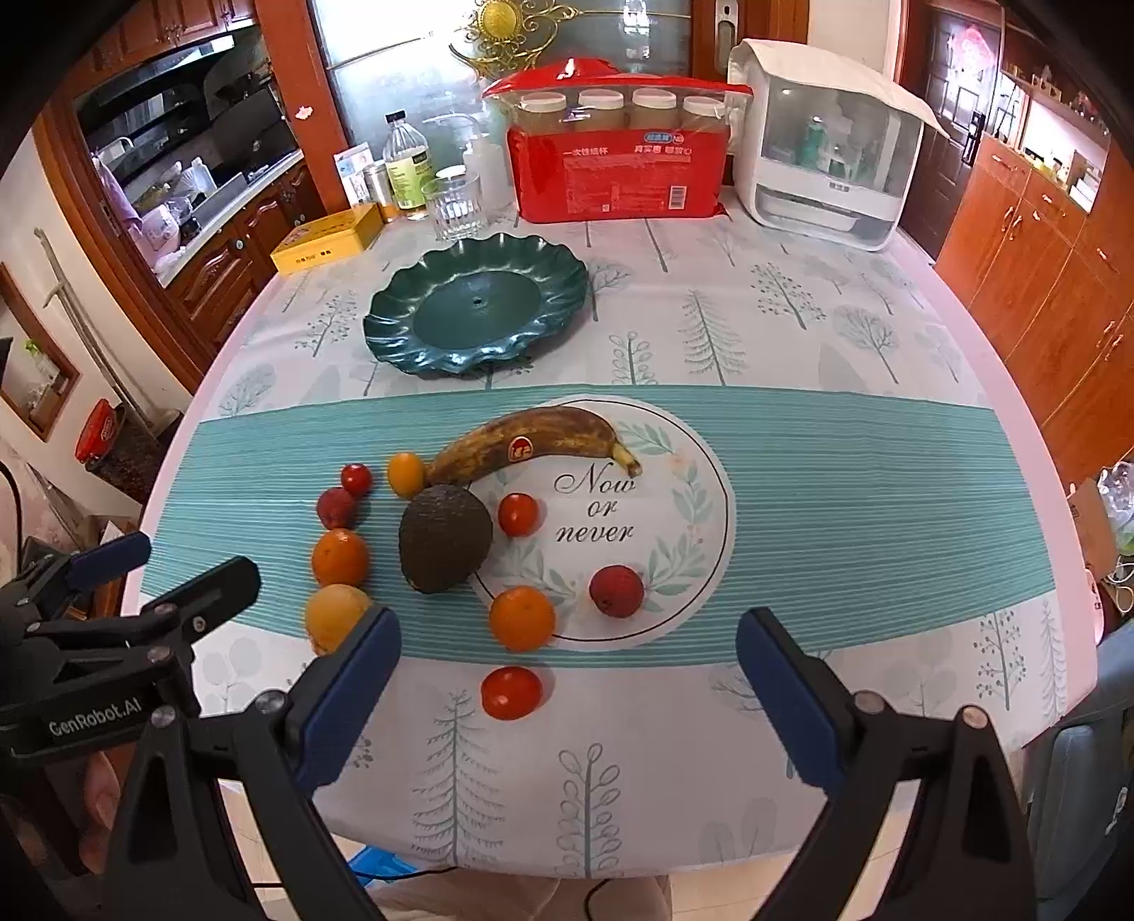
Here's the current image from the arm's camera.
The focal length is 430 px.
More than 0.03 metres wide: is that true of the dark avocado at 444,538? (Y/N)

Y

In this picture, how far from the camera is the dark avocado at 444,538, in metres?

0.247

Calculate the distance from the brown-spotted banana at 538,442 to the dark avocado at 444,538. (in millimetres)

104

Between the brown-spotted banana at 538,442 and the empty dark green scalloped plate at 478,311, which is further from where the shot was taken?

empty dark green scalloped plate

